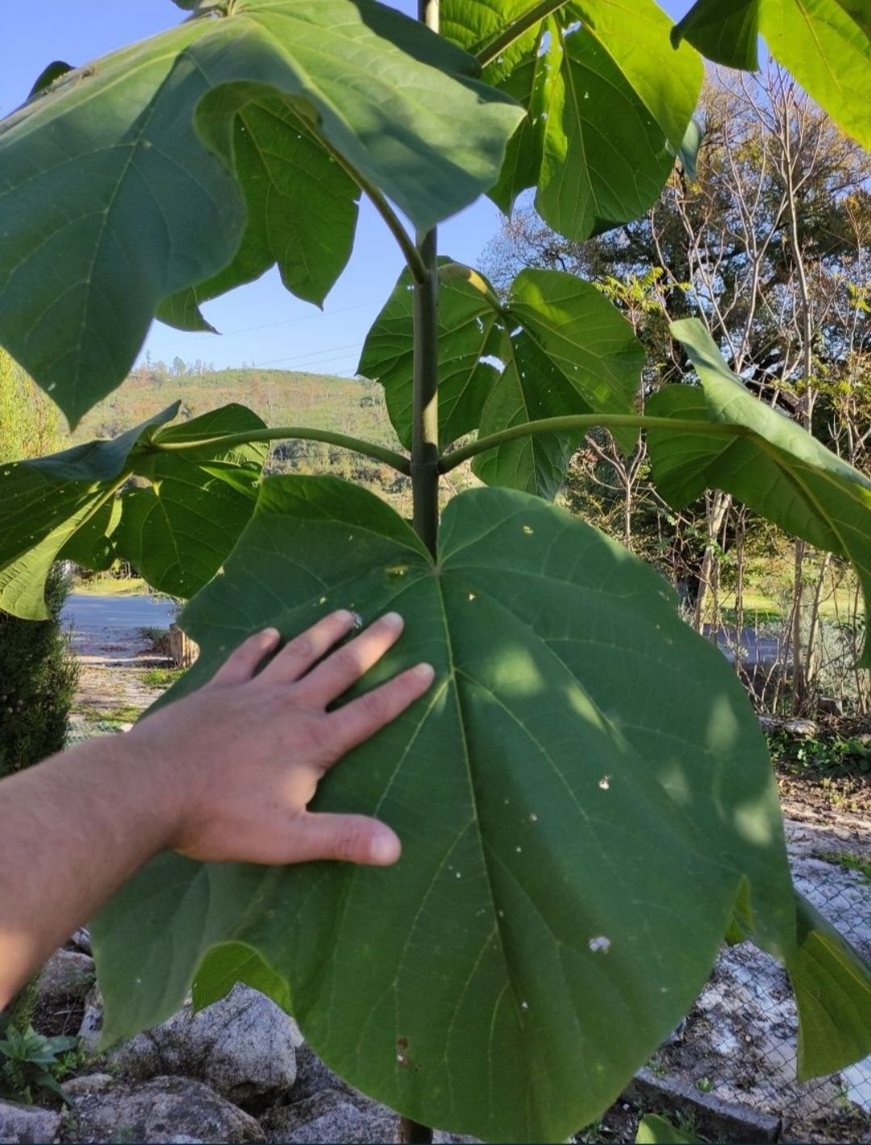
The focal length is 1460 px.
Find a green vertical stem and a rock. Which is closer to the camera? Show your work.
Green vertical stem: pixel (425, 400), depth: about 133.6 cm
Rock: pixel (222, 1049), depth: about 326.5 cm
Compare the depths: 133.6 < 326.5
Closer: green vertical stem
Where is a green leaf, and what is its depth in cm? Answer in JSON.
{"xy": [516, 368], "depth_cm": 175.2}
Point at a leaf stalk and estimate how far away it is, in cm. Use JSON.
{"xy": [587, 422], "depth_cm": 130.3}
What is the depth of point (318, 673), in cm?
115.3
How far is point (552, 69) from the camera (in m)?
1.679
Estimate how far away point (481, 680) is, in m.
1.161
